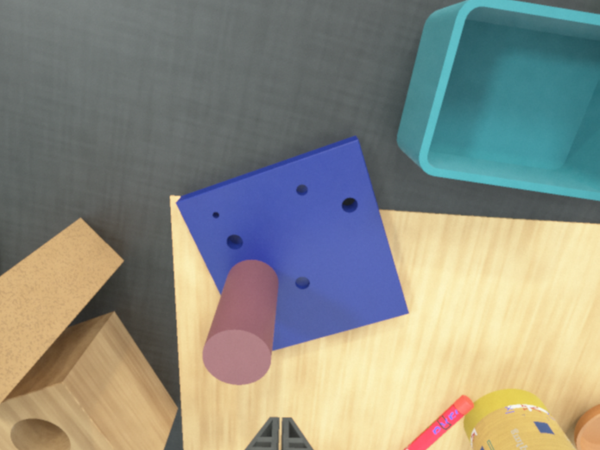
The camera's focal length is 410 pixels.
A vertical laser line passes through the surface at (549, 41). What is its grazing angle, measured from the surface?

90°

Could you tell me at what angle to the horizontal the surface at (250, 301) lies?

90°

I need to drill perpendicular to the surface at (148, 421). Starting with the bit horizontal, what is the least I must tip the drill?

0°

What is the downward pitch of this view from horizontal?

68°

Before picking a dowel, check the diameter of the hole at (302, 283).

1 centimetre

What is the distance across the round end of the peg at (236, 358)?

3 centimetres

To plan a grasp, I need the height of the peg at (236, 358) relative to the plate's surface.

7 centimetres

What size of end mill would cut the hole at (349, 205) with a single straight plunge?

1 centimetre

